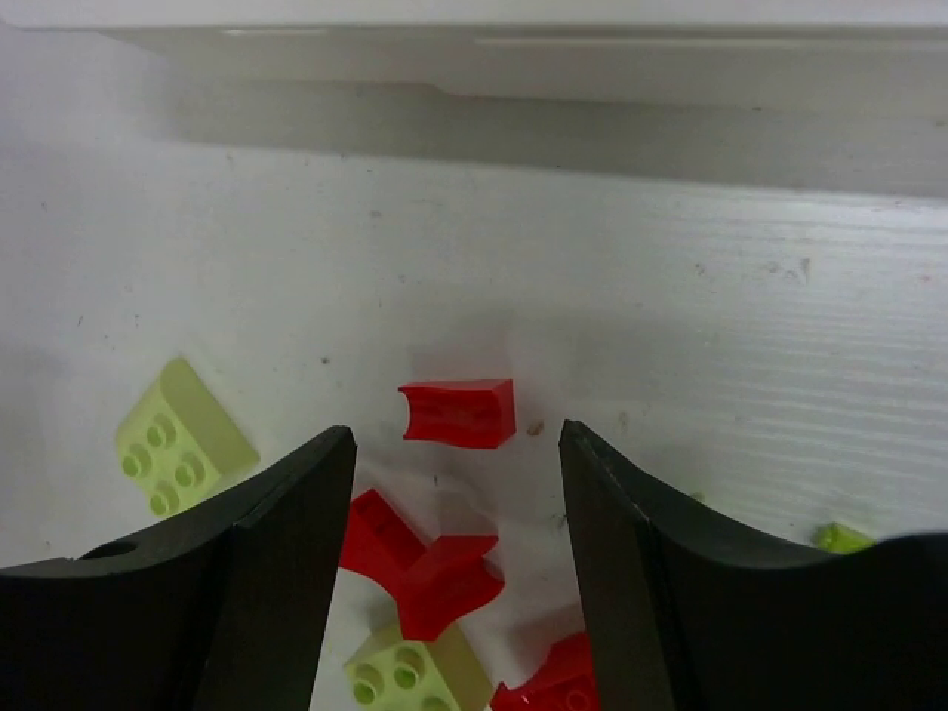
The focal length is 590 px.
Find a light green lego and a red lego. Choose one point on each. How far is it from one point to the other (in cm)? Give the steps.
Light green lego: pixel (179, 443), depth ≈ 18.6 cm
Red lego: pixel (459, 414), depth ≈ 16.2 cm
Offset across the image ≈ 9.1 cm
Depth offset = 18.6 - 16.2 = 2.4 cm
Total distance = √(offset across the image² + depth offset²) = √(9.1² + 2.4²) = 9.4 cm
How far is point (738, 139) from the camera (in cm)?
14.0
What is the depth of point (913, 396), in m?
0.134
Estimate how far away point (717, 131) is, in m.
0.142
